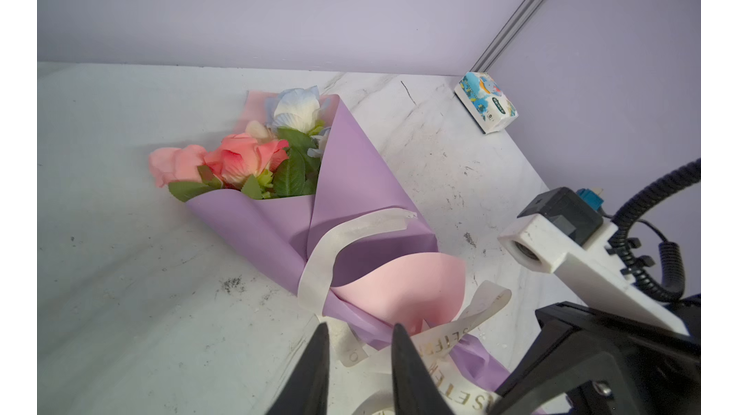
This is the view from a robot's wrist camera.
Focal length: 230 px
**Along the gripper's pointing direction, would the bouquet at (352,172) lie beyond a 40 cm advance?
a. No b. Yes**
a. No

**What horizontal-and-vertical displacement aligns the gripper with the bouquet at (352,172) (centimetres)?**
left 0.8 cm, up 0.6 cm

